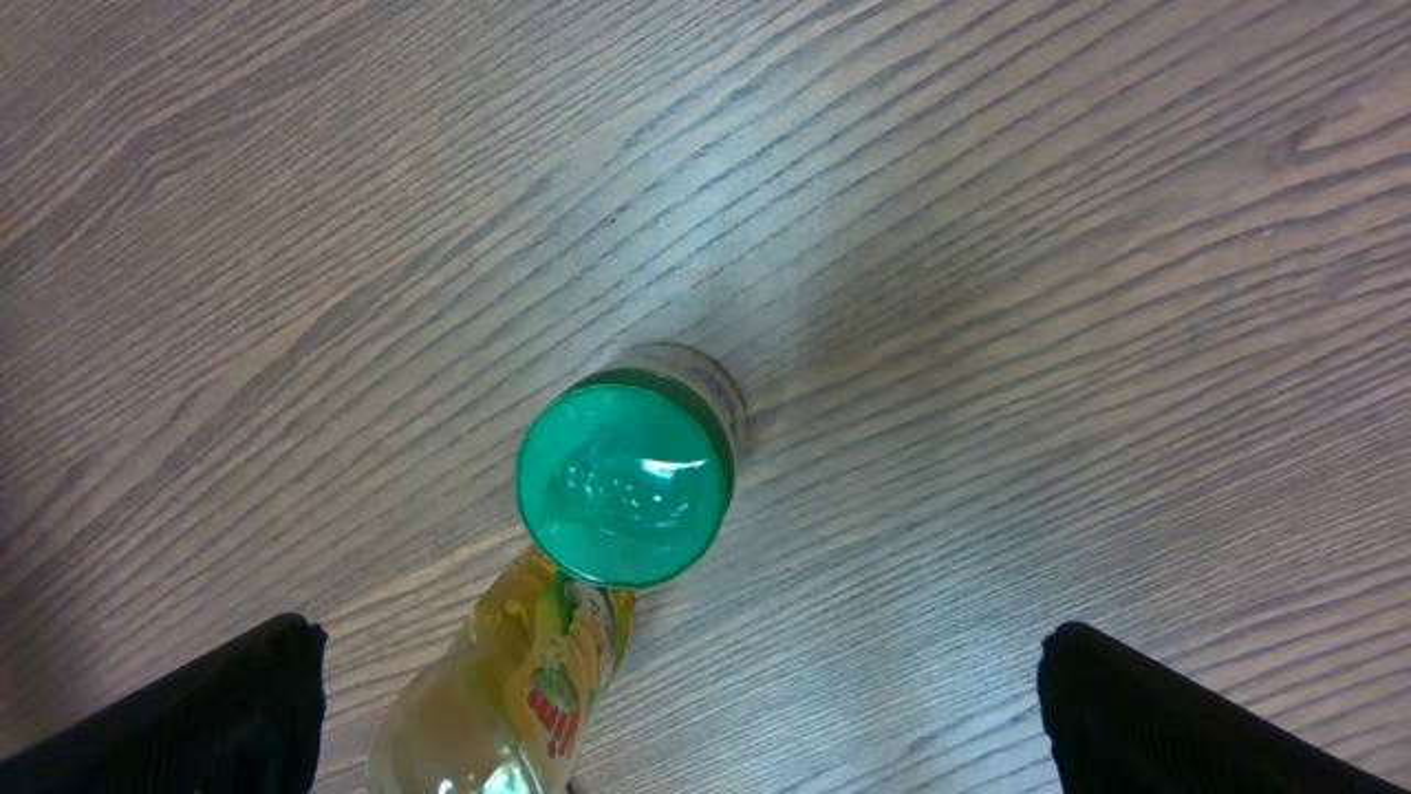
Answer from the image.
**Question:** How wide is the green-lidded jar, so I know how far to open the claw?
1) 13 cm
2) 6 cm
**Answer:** 2

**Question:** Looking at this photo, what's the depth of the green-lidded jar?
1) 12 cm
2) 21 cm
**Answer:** 2

